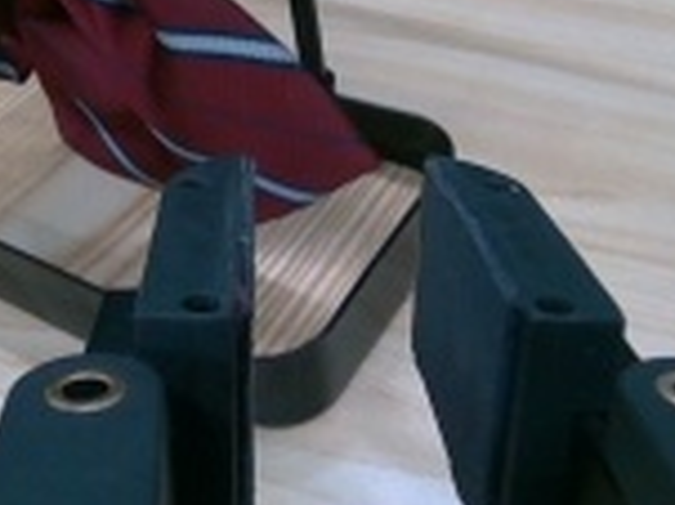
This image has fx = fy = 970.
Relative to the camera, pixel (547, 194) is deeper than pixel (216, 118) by 6.4 centimeters.
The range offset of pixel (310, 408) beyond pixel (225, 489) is 16.6 centimeters.
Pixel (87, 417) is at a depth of 6.8 centimeters.
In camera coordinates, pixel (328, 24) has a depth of 37.3 centimeters.
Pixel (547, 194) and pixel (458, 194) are 20.9 centimeters apart.
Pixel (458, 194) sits 9.8 centimeters from the camera.
